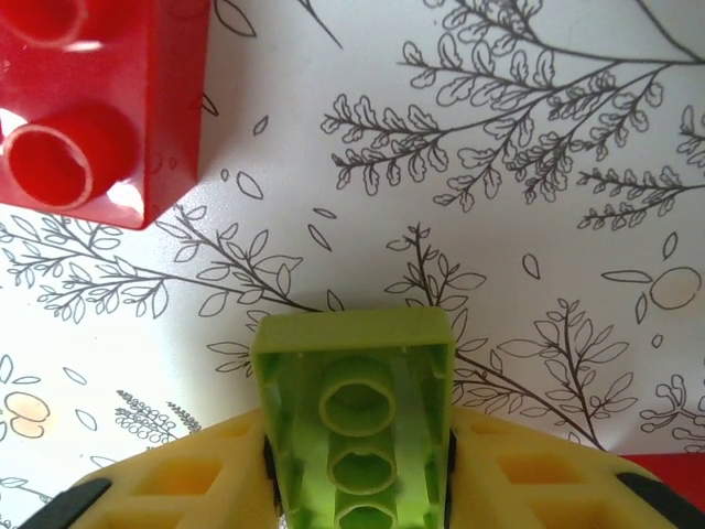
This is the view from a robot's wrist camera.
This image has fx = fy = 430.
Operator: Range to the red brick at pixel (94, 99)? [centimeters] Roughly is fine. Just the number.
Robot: 5
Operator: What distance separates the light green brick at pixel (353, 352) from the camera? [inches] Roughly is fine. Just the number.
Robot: 3
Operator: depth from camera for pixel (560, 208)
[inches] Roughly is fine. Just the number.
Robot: 3
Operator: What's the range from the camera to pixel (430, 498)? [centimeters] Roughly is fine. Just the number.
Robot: 8
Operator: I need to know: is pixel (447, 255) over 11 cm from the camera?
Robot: no
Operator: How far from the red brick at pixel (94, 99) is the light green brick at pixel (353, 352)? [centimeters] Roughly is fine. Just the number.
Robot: 5
